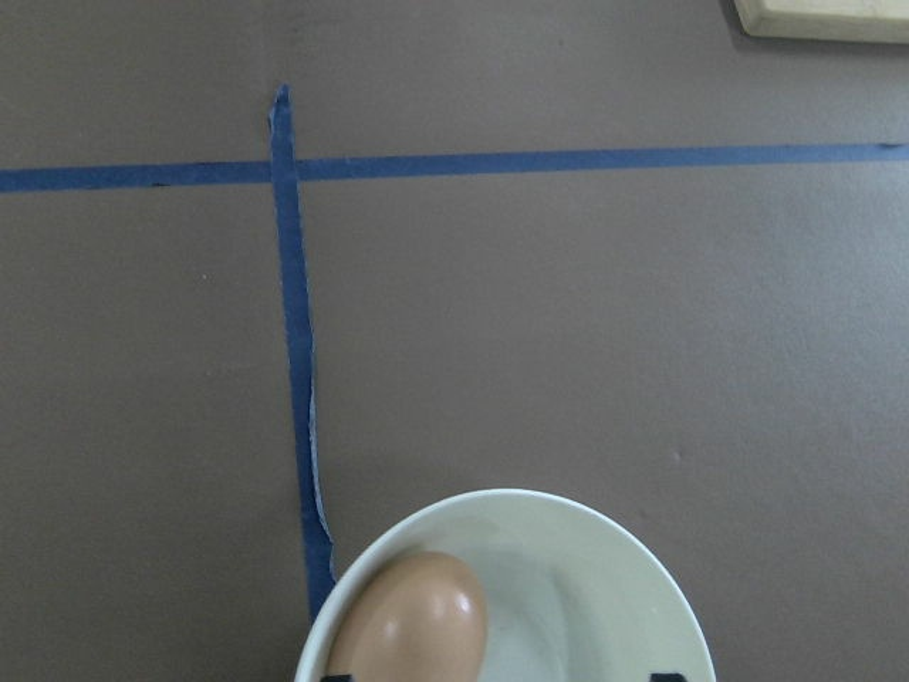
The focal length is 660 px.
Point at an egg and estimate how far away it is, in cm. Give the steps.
Position in the image: (415, 628)
Endpoints: (344, 616), (486, 616)
Size in the image = 486 - 344 = 142 px
Physical size ≈ 4.4 cm
Distance from the camera = focal length × physical size / size in the image = 660 × 4.4 / 142 = 20.5 cm
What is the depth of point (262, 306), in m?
0.248
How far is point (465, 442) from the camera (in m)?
0.247
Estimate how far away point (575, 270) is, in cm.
27.8
